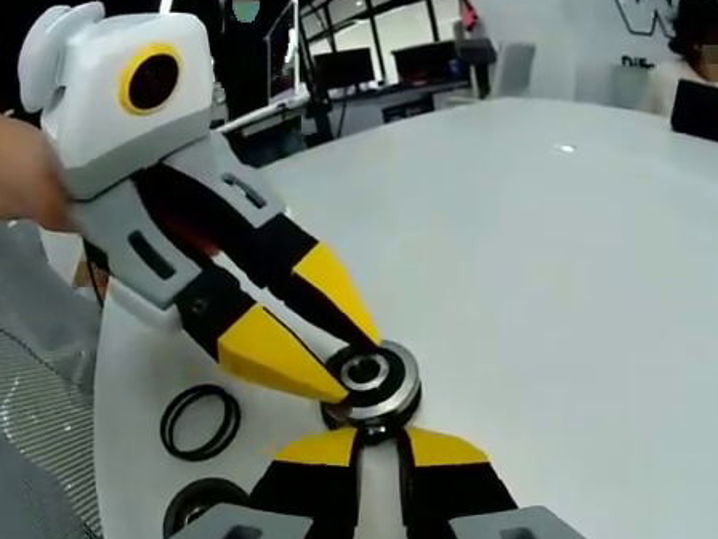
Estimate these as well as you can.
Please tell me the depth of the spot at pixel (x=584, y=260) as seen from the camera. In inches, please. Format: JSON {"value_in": 7.4}
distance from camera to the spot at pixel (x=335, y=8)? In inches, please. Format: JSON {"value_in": 137.3}
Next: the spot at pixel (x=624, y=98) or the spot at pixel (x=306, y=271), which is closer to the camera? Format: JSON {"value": "spot at pixel (x=306, y=271)"}
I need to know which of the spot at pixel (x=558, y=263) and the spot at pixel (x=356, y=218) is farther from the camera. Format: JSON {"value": "spot at pixel (x=356, y=218)"}
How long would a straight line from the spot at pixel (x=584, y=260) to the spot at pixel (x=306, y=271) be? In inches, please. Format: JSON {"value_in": 7.0}
